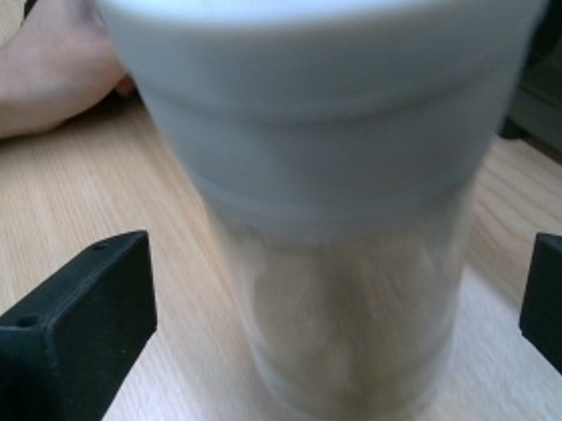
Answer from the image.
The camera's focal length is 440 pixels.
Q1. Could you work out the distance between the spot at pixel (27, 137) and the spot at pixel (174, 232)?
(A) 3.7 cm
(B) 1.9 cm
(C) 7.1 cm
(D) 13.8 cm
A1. D

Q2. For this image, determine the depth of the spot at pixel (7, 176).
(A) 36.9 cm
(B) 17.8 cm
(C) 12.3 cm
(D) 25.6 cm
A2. D

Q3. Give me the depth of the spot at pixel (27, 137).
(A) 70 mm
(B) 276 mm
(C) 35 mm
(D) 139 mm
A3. B

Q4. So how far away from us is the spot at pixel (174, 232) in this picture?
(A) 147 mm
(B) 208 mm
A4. B

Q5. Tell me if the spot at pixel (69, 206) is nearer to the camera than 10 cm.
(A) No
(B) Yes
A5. A

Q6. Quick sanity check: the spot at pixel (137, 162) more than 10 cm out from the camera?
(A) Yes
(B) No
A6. A

